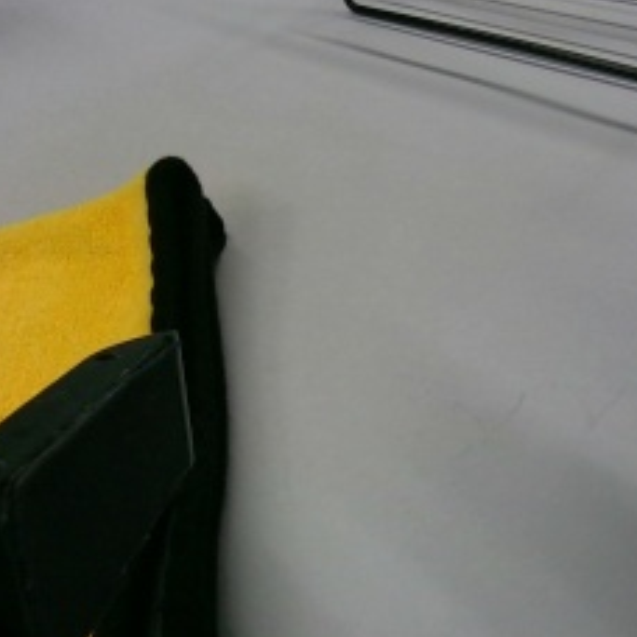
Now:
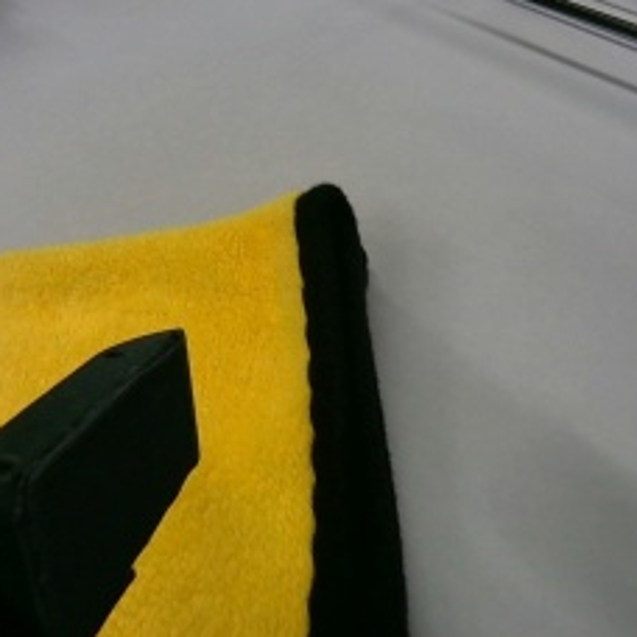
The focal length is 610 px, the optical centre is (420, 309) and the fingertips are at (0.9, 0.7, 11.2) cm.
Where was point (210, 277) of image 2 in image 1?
[86, 244]
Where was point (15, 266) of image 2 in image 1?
out of view
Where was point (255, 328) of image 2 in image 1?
[120, 278]
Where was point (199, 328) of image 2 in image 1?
[75, 283]
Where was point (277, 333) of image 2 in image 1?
[136, 280]
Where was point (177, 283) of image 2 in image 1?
[60, 252]
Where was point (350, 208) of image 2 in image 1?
[194, 175]
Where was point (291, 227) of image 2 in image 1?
[143, 193]
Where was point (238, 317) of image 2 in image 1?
[107, 271]
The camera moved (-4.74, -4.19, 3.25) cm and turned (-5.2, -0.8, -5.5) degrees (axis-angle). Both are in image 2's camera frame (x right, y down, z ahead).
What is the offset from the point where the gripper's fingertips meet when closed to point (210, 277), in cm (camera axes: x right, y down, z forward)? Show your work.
In image 1: (86, 244)
Lens distortion: small
Without the rotation = (86, 244) rotated by (5.2, 0.8, 5.5) degrees = (102, 156)
Parallax in y = 156 - 277 = -121 px
Pixels from centre = 156 - 309 = -153 px
Depth = (focal length * move down - pixels from centre * move ahead) / parallax = (610 * (-4.19) - (-153) * 3.25) / (-121) = (-2555.9 - (-497.25)) / (-121) = -2058.65 / (-121) = 17.0 cm
Right of the camera = (x - centre x) * depth / focal length = (210 - 420) * 17.0 / 610 = -5.9 cm
Down from the camera = (y - centre y) * depth / focal length = (277 - 309) * 17.0 / 610 = -0.9 cm
Offset = (right, down, depth) - fingertips = (-5.9, -0.9, 17.0) - (0.9, 0.7, 11.2) = (-6.8, -1.6, 5.8) cm
Between the fingers? no
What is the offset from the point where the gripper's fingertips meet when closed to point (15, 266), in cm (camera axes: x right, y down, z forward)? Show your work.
In image 1: out of view, so can't triangulate
Estimated depth: about 18.0 cm
Right of the camera: about -12.1 cm
Down from the camera: about -1.3 cm
Offset = (right, down, depth) - fingertips = (-12.1, -1.3, 18.0) - (0.9, 0.7, 11.2) = (-13.0, -2.0, 6.8) cm
Between the fingers? no
